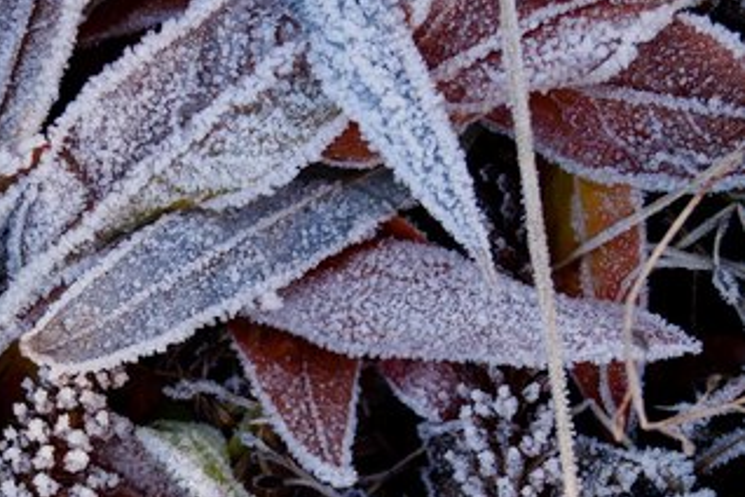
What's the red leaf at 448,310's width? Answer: 11 mm.
